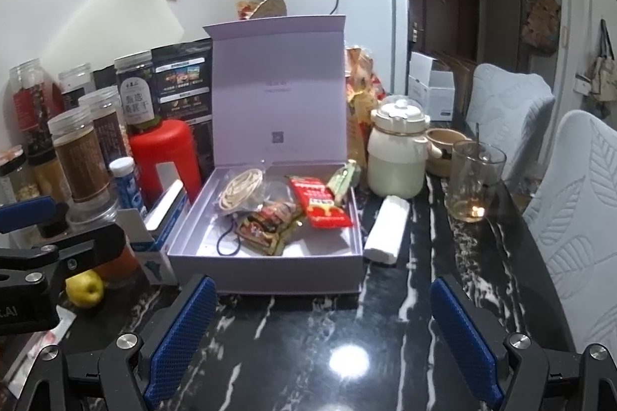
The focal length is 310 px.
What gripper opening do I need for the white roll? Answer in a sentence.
The span of the white roll from edge to edge is 4.4 centimetres.
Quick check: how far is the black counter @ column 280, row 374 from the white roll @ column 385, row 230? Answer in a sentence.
The black counter and the white roll are 23.2 centimetres apart.
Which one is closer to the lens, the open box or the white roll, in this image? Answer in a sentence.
Of the open box and the white roll, nearest the camera position is the open box.
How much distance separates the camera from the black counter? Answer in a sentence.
From the lens, the black counter is about 25.1 centimetres away.
